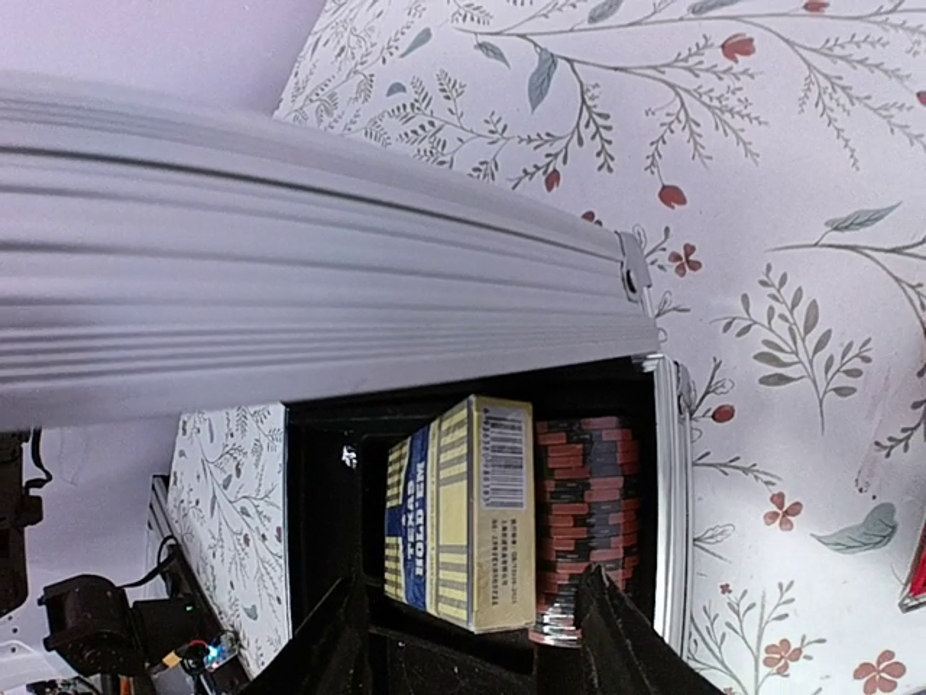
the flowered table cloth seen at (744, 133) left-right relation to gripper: Right.
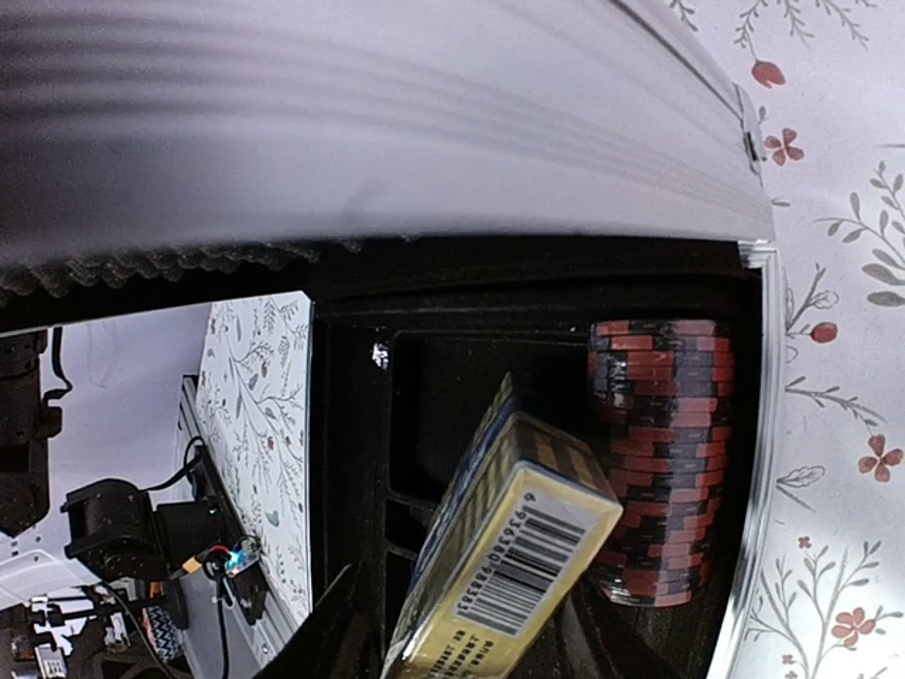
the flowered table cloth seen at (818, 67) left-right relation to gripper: Right.
